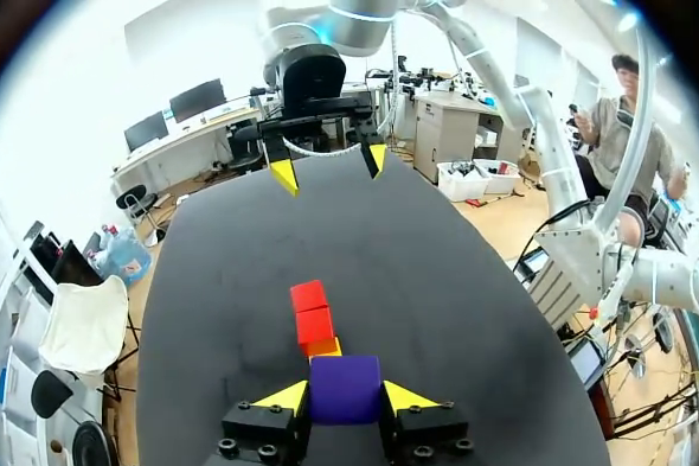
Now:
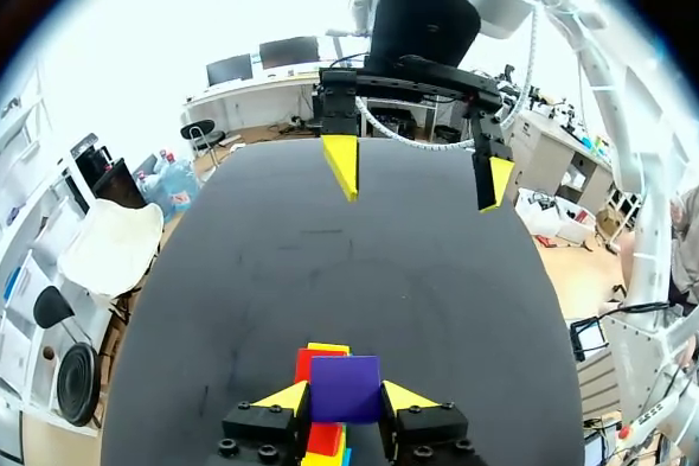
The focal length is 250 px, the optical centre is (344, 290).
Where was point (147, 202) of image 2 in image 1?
[103, 278]
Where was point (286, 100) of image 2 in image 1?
[204, 148]
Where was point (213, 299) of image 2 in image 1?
[209, 314]
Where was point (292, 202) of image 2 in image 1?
[246, 227]
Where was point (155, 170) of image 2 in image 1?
[102, 246]
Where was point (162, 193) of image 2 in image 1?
[114, 267]
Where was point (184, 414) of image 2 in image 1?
[213, 409]
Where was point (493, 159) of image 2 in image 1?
[371, 147]
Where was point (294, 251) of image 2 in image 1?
[261, 260]
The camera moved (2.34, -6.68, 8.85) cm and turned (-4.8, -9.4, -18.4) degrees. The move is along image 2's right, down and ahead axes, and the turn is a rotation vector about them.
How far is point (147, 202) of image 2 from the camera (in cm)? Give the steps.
Same point in image 1: (103, 278)
Lens distortion: too large to triangulate
Depth ≈ 134.0 cm
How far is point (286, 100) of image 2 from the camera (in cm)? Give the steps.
Same point in image 1: (204, 148)
Lens distortion: too large to triangulate
Depth ≈ 231.1 cm
